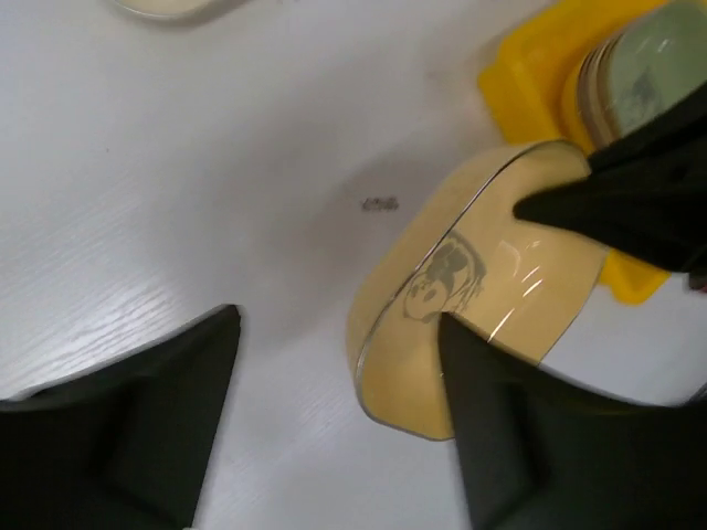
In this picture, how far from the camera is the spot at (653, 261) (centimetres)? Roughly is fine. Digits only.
20

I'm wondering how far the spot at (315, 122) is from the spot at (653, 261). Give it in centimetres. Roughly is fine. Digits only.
24

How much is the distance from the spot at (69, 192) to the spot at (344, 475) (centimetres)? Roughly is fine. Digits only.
29

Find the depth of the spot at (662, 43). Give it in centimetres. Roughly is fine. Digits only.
38

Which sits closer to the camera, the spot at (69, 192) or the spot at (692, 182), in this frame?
spot at (692, 182)

